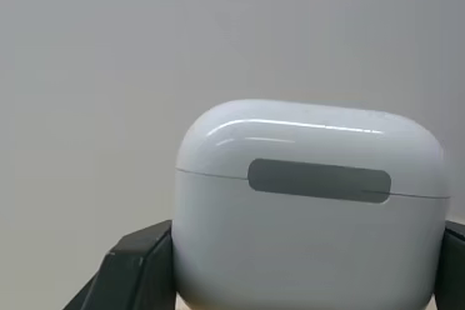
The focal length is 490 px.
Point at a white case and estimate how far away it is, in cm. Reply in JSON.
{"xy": [311, 206], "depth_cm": 8.5}
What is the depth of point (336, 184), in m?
0.084
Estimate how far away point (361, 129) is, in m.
0.085
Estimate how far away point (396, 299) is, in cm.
8.7
